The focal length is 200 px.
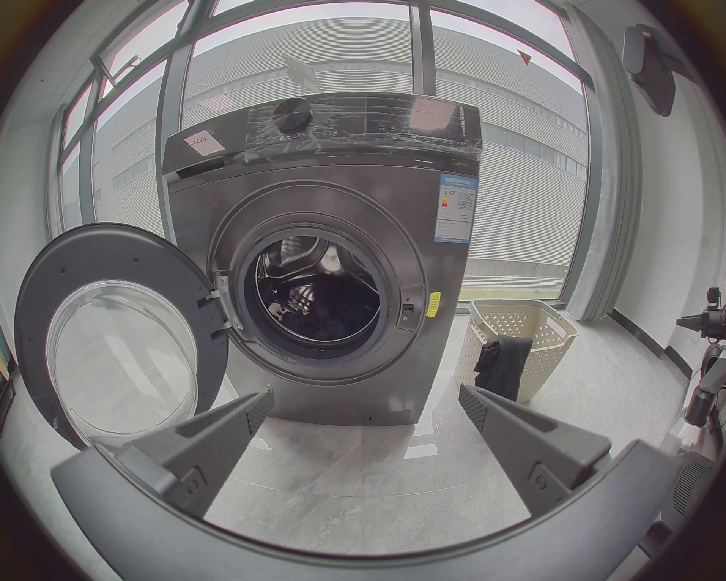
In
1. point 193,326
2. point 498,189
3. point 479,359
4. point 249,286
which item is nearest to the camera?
point 193,326

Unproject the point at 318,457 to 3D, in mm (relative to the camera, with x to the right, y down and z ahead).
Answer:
(-131, 500, 472)

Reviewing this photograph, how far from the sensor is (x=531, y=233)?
3.493 feet

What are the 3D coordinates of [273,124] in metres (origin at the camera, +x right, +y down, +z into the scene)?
(-0.137, -0.253, 0.228)

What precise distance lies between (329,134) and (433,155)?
0.156 meters

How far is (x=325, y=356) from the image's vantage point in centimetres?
45.1

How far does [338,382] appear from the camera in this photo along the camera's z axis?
46.6 cm

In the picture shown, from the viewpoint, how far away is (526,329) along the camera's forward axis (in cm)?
68.3

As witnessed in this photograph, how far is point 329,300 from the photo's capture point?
1.901ft

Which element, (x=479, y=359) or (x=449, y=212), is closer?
(x=449, y=212)

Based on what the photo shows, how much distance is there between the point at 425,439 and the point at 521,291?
1335 mm

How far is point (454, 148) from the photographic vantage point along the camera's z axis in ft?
0.779

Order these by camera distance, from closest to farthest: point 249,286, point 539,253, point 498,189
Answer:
1. point 249,286
2. point 498,189
3. point 539,253

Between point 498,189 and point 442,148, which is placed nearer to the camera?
point 442,148

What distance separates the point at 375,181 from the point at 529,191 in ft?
4.387

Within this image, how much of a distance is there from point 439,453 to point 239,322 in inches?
26.62

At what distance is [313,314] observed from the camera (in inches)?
21.73

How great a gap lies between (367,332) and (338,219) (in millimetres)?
264

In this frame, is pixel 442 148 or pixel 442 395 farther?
pixel 442 395

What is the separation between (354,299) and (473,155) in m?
0.482

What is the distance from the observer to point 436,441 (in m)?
0.513

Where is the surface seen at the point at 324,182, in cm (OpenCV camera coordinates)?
(-5.9, -16.5, 27.5)

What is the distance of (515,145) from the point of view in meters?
0.825
